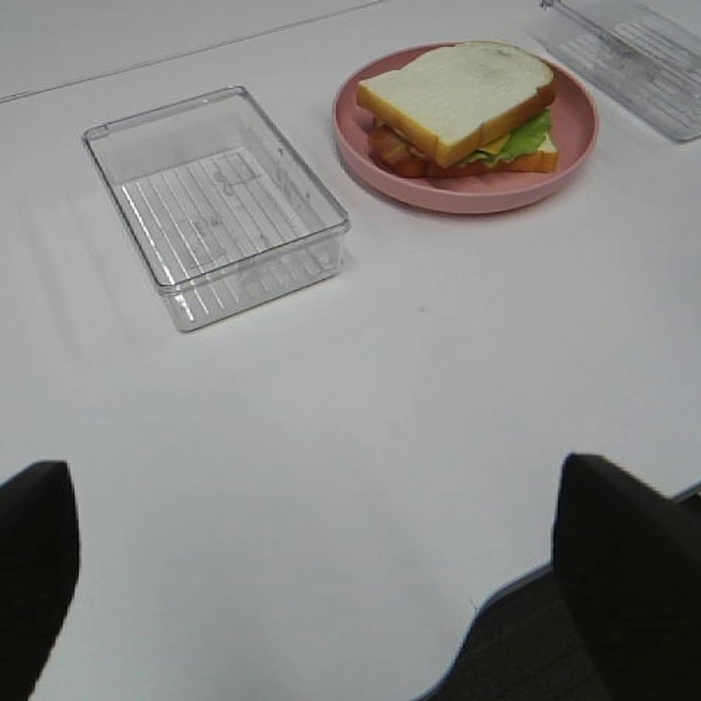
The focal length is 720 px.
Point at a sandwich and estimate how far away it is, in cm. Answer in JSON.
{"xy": [465, 110], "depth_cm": 52.4}
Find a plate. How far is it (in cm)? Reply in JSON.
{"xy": [497, 190], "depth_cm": 54.4}
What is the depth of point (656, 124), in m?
0.596
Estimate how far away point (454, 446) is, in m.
0.408
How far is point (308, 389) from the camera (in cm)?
43.9
